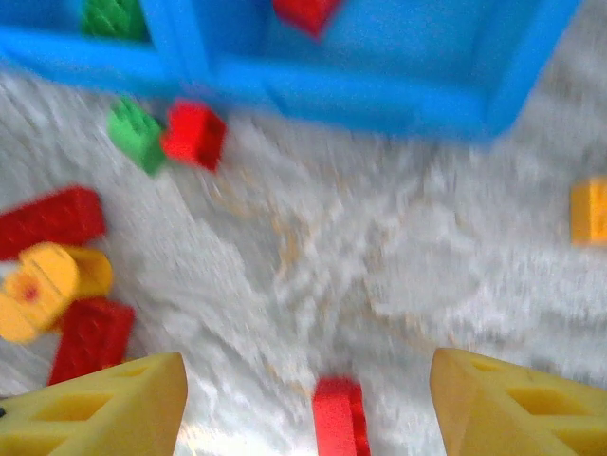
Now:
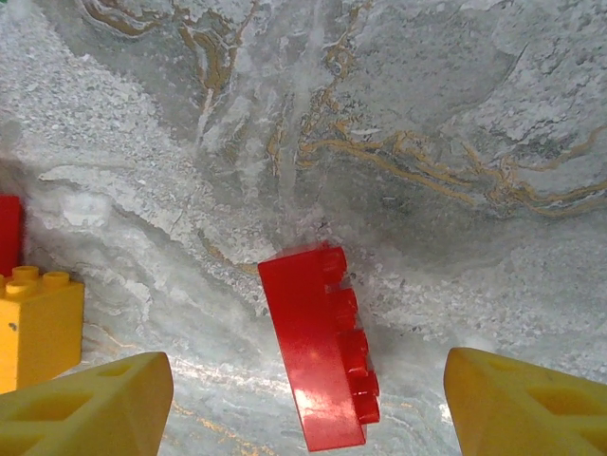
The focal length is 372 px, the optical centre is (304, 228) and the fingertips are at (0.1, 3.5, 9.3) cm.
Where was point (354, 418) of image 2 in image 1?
out of view
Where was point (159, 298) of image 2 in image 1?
[225, 399]
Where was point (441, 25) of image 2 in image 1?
[438, 252]
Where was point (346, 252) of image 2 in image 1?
[362, 386]
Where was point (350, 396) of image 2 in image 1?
out of view
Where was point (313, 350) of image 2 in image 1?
out of view
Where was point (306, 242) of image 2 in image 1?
[336, 375]
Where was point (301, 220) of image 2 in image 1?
[334, 358]
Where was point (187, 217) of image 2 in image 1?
[255, 343]
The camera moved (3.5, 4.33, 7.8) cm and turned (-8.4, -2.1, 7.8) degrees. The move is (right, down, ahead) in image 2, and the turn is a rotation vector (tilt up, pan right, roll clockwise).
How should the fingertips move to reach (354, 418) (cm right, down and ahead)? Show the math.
Match in image 1: out of view, so can't triangulate
Depth: about 11.5 cm
Right of the camera = (x - centre x) * depth / focal length = (354 - 304) * 11.5 / 372 = 1.5 cm
Down from the camera = (y - centre y) * depth / focal length = (418 - 228) * 11.5 / 372 = 5.9 cm
From the fingertips = (right, down, depth) - fingertips = (1.5, 5.9, 11.5) - (0.1, 3.5, 9.3) = (1.4, 2.4, 2.2) cm
Would closing now pinch that exact spot? no
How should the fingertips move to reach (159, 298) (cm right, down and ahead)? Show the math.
Match in image 1: (225, 399)
Lens distortion: small
Without the rotation = (225, 399) rotated by (8.4, 2.1, -7.8) degrees = (262, 344)
Shift in x = 262 - 159 = 103 px
Pixels from centre = 262 - 304 = -42 px
Depth = (focal length * move right - pixels from centre * move ahead) / shift = (372 * 3.5 - (-42) * 7.8) / 103 = (1302 - (-327.6)) / 103 = 1629.6 / 103 = 15.8 cm
Right of the camera = (x - centre x) * depth / focal length = (159 - 304) * 15.8 / 372 = -6.2 cm
Down from the camera = (y - centre y) * depth / focal length = (298 - 228) * 15.8 / 372 = 3.0 cm
From the fingertips = (right, down, depth) - fingertips = (-6.2, 3.0, 15.8) - (0.1, 3.5, 9.3) = (-6.3, -0.5, 6.5) cm
Would closing now pinch that exact spot? no
